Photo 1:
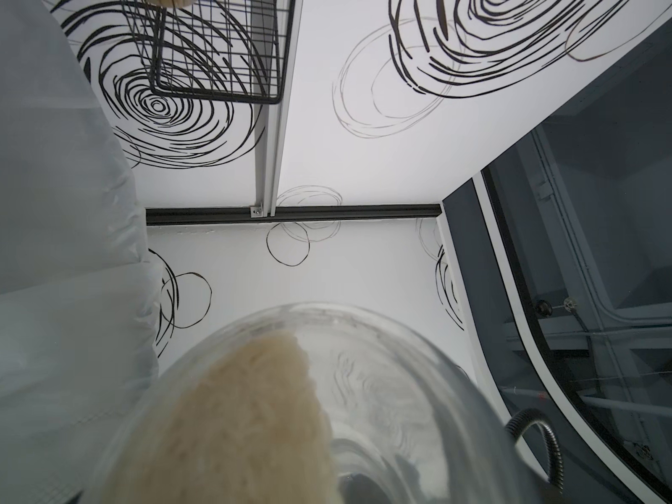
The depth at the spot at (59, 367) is 16.1 cm.
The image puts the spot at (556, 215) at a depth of 201.0 cm.
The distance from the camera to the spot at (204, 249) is 67.4 cm.
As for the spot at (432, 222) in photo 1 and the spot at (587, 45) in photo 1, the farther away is the spot at (432, 222) in photo 1.
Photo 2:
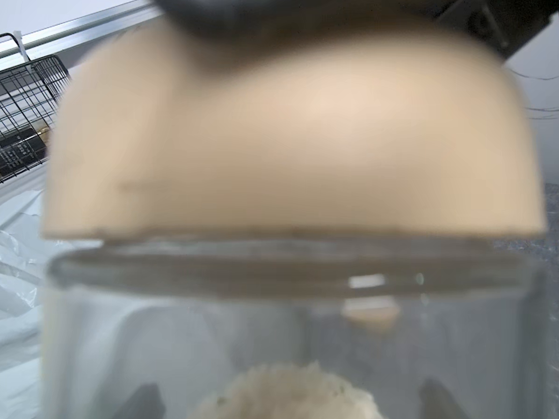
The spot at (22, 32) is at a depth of 46.9 cm.
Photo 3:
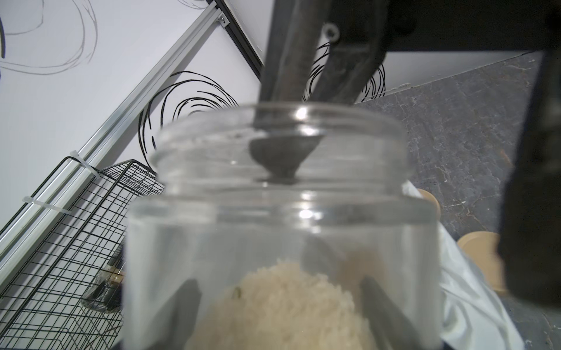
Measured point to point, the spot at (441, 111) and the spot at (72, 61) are 75.1 cm apart.
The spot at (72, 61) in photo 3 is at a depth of 33.1 cm.
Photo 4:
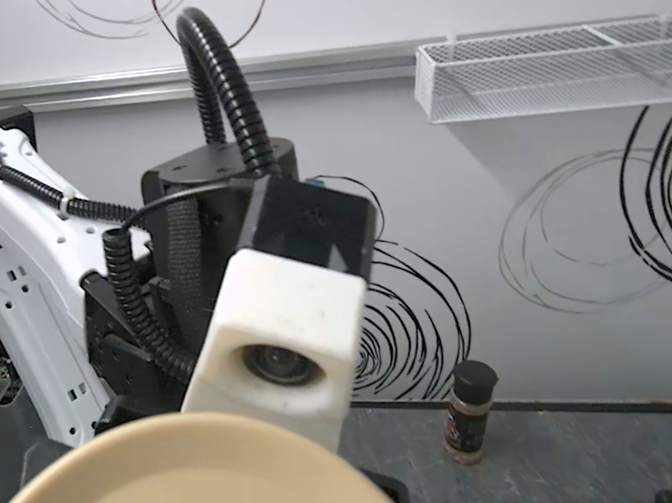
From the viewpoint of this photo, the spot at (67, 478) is 7.7 cm away.
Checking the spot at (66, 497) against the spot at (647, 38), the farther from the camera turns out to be the spot at (647, 38).
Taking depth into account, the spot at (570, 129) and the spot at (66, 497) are 69.6 cm apart.
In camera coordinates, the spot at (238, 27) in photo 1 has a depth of 33.0 cm.
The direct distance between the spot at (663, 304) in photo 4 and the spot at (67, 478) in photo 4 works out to 81.9 cm.
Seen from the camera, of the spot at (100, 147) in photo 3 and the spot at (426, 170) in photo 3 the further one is the spot at (426, 170) in photo 3.
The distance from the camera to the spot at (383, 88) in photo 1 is 45.0 cm.
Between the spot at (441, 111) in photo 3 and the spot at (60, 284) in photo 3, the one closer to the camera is the spot at (60, 284) in photo 3.
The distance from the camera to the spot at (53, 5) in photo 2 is 48.7 cm.
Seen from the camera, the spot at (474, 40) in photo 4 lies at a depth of 61.6 cm.
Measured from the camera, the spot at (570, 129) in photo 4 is 69.7 cm away.
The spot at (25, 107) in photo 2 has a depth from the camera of 46.3 cm.
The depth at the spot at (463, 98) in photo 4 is 59.3 cm.
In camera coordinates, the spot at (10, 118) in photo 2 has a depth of 45.5 cm.
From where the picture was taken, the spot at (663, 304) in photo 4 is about 78.7 cm away.
